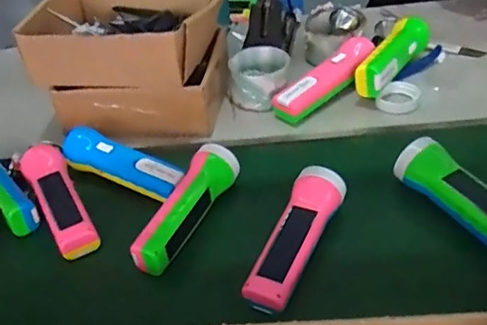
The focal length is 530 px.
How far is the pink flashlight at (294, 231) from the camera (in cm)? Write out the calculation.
Opposite edges: (329, 168), (259, 310)
Real size ≈ 15.7 cm
Apparent size = √((329 - 259)² + (310 - 168)²) = 158 px
Depth = focal length · real size / apparent size = 530 · 15.7 / 158 = 52.7 cm
